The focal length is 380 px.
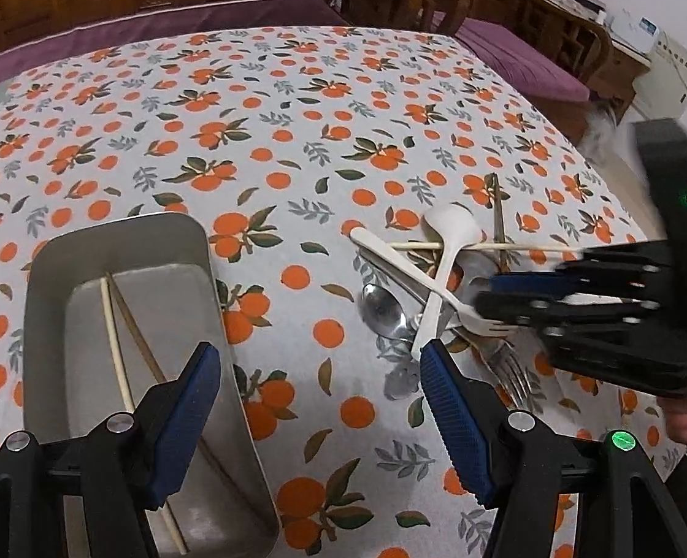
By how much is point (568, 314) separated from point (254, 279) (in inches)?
8.04

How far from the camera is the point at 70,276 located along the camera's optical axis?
0.714ft

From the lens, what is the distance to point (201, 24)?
768 millimetres

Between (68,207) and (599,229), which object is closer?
(68,207)

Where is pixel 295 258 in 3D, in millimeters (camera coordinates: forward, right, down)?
(282, -36, -15)

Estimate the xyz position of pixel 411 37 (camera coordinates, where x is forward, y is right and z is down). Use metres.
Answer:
(0.605, 0.138, -0.456)

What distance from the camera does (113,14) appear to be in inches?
30.88

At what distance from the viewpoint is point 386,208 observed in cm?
32.8

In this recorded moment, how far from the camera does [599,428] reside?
0.787ft

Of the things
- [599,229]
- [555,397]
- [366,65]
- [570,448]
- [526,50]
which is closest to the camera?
[570,448]

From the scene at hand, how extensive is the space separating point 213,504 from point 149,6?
4.155 feet

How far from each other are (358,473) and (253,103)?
38.2cm

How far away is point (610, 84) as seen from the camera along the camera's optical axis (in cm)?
114.5

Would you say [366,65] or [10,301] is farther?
[366,65]

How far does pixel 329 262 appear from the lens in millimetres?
286

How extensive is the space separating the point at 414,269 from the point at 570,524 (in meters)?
0.236

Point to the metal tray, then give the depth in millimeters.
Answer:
(46,325), 186 millimeters

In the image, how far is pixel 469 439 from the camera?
8.4cm
